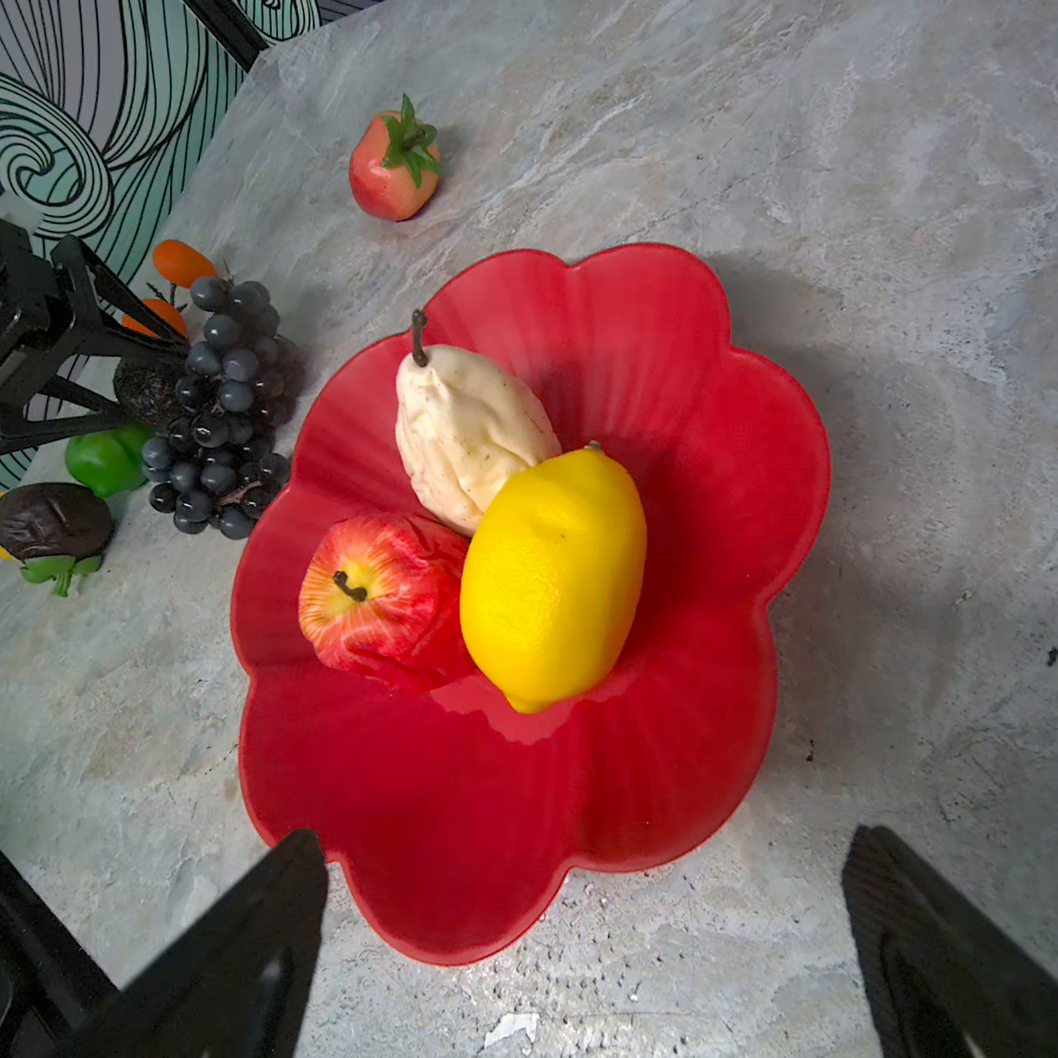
Can you estimate how wide the yellow lemon at x=550, y=585 actually is? Measure in m. Leave out the unit. -> 0.061
